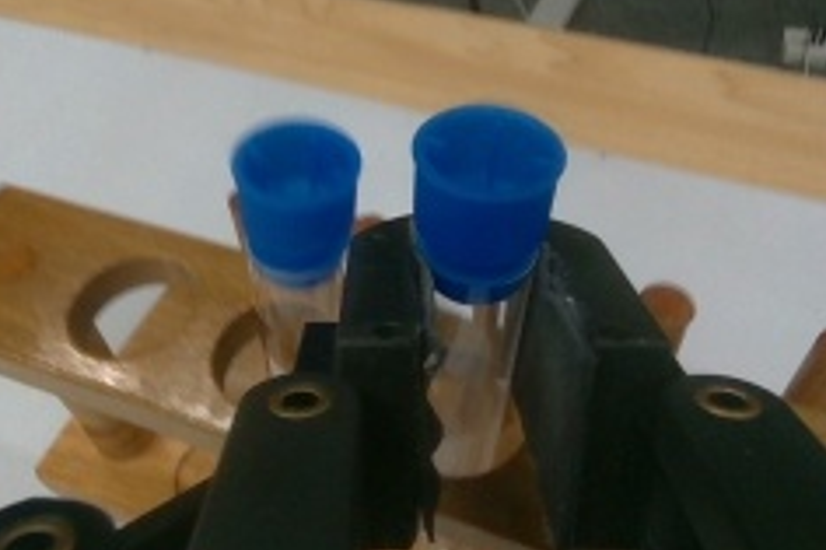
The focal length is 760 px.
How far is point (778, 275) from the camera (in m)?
0.235
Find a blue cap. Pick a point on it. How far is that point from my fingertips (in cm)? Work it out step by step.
Where the fingertips would meet: at (454, 289), depth ≈ 11.2 cm
Blue cap: at (491, 152), depth ≈ 7.4 cm
Forward = object depth - fingertip depth = 7.4 - 11.2 = -3.8 cm
Right of the fingertips ≈ 0.1 cm
Down from the fingertips ≈ -1.5 cm
Total distance = sqrt(forward^2 + right^2 + down^2) = sqrt((-3.8)^2 + 0.1^2 + (-1.5)^2) = 4.1 cm
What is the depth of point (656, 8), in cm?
143.2
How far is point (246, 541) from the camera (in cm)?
5.4
